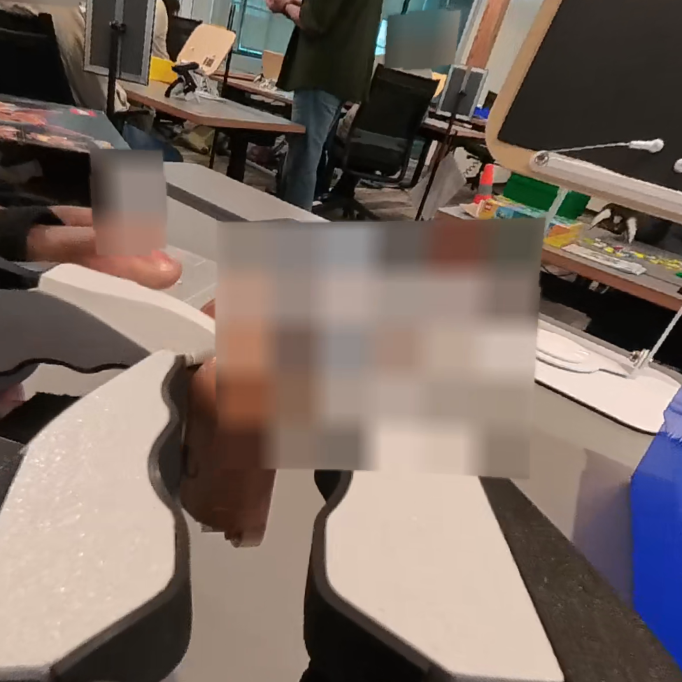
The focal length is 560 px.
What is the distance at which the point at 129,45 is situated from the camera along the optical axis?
190.8 centimetres

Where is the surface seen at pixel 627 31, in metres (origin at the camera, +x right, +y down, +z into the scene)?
(0.245, -0.271, 0.585)

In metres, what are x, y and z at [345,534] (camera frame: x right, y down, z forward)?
(0.000, 0.028, 0.079)

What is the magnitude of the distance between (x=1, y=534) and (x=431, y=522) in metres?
0.061

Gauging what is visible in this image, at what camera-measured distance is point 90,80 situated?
205.2 cm

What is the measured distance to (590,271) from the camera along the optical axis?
5.631 ft

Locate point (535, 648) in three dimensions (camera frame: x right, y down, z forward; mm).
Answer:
(22, 36, 67)

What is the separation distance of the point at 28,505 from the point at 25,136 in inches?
21.57

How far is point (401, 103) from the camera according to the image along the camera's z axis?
3865 millimetres

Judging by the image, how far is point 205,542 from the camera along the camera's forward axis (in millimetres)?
247

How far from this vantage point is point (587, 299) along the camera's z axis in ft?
6.264

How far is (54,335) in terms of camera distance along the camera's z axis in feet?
0.474

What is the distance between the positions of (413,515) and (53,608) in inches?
2.02

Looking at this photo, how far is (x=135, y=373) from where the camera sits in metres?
0.110

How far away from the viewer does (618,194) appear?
0.576m
